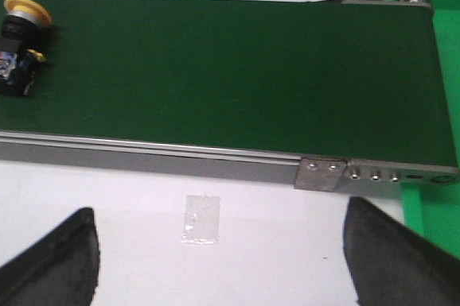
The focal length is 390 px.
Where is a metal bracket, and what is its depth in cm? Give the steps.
Location: (319, 174)
Opposite edges: (297, 173), (342, 175)
Size in pixels = sqrt((342 - 297)^2 + (175 - 173)^2) = 45 px
True size: about 3.3 cm
Depth = focal length * true size / size in pixels = 390 * 3.3 / 45 = 28.6 cm
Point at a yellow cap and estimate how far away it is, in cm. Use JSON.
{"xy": [18, 3], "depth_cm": 32.7}
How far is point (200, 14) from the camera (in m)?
0.34
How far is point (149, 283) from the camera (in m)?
0.32
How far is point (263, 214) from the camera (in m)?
0.33
